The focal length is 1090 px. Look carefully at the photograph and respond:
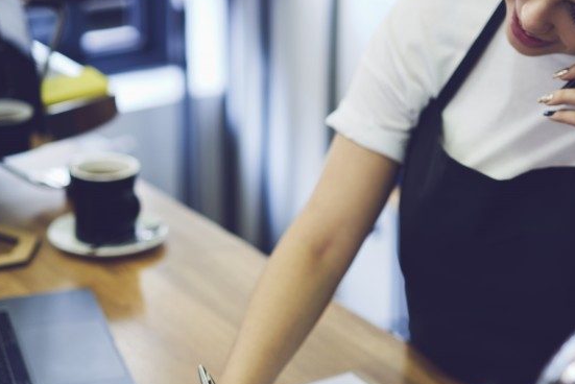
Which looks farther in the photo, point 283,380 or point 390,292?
point 390,292

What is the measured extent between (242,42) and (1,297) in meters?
1.87

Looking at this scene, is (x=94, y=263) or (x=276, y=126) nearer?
(x=94, y=263)

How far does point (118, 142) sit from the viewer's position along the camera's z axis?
10.5 ft

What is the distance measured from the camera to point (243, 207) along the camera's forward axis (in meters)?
3.39

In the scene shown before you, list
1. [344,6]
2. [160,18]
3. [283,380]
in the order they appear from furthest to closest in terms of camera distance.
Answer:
1. [160,18]
2. [344,6]
3. [283,380]

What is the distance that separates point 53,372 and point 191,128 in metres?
2.00

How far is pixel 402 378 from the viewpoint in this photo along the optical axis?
126cm

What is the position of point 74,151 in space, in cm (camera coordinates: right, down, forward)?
(-36, -7, 185)

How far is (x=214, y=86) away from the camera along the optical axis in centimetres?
339

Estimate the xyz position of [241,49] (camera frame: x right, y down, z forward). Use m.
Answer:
(-0.13, -0.41, 3.19)

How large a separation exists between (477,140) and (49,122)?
0.68 m

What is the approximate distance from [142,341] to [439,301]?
0.36 metres

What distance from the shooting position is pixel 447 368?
4.20 ft

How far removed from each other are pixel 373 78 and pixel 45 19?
6.92ft

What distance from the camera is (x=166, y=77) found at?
347 centimetres

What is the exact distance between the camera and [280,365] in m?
1.19

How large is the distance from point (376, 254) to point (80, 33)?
1.13 metres

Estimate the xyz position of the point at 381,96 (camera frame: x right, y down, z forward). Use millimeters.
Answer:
(115, -116, 1328)

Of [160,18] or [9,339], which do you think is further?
[160,18]

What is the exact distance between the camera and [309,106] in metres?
3.04

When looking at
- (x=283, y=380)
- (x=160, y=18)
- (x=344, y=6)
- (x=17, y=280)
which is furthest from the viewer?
(x=160, y=18)

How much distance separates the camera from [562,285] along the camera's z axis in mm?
1274
